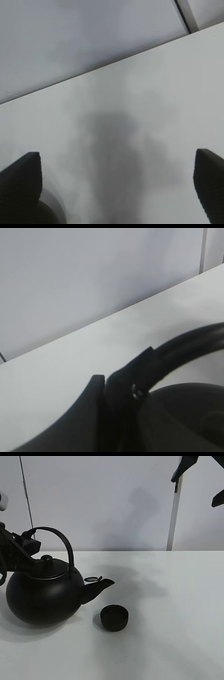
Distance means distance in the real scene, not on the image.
dist pixel (199,239) to pixel (42,263): 28.9 cm
real distance pixel (59,288) to pixel (58,354): 9.4 cm
pixel (217,381) distance from lens: 32.7 cm
pixel (199,239) distance from lens: 49.9 cm
